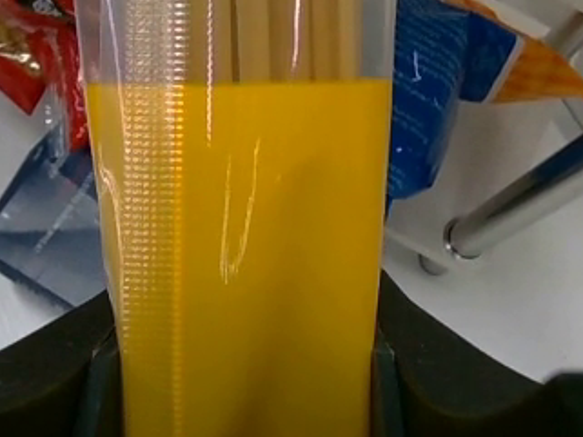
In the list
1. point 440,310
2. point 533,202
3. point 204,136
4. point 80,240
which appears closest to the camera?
point 204,136

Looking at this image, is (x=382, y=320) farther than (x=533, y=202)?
No

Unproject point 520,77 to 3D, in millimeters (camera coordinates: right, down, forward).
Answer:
(133, -82, 408)

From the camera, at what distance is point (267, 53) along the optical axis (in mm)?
85

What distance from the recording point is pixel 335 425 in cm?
9.5

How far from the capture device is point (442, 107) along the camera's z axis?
375 mm

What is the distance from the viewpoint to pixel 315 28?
8.7cm

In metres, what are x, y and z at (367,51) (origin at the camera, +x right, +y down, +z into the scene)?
(0.010, -0.022, 0.092)

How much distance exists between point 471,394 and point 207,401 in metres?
0.033

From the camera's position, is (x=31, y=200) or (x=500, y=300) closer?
(x=31, y=200)

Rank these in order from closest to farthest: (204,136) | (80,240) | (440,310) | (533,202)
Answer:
(204,136), (533,202), (80,240), (440,310)

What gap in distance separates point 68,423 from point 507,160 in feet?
1.503

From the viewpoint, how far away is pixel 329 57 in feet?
0.291

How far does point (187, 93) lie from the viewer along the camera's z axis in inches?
3.27

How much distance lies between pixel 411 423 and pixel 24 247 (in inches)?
16.28

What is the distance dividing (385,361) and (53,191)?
1.306ft

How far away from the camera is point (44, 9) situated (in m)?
0.401

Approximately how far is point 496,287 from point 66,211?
0.313 metres

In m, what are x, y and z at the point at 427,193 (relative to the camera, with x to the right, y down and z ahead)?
(0.091, -0.017, 0.476)

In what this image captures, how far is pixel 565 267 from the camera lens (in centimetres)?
54.9

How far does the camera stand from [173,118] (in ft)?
0.274

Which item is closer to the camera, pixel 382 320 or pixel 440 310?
pixel 382 320
